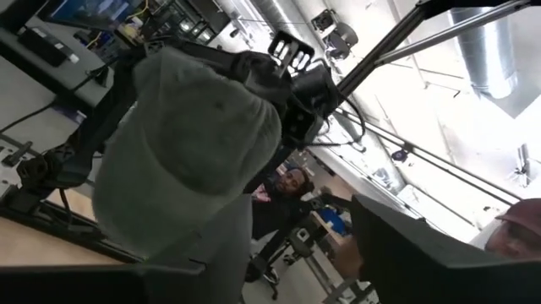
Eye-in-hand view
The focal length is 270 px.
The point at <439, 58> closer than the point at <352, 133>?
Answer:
yes
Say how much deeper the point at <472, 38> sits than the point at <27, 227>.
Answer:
1.33 m
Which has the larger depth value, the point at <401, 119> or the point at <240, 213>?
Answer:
the point at <401, 119>
